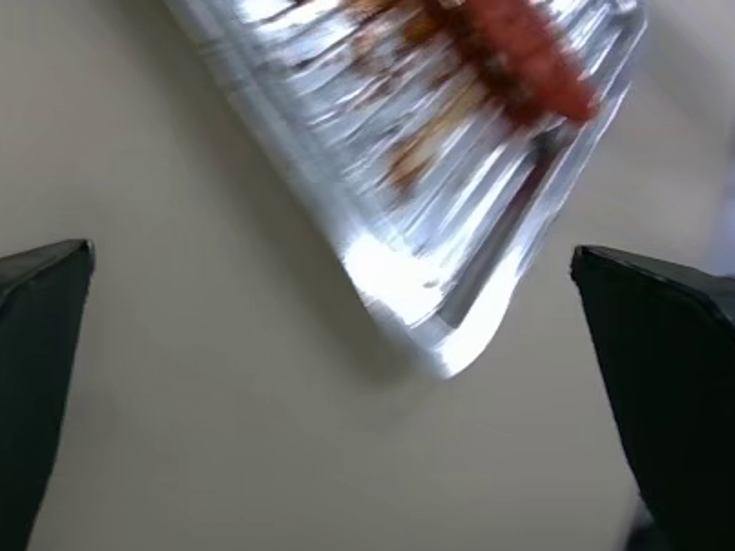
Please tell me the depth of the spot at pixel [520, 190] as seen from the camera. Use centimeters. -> 20.2 cm
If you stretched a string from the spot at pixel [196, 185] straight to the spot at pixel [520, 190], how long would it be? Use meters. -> 0.105 m
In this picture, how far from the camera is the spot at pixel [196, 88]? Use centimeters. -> 13.0 cm
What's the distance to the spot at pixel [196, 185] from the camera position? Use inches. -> 4.9 in
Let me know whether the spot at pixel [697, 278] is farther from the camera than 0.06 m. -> yes
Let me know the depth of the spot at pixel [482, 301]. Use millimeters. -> 174 mm
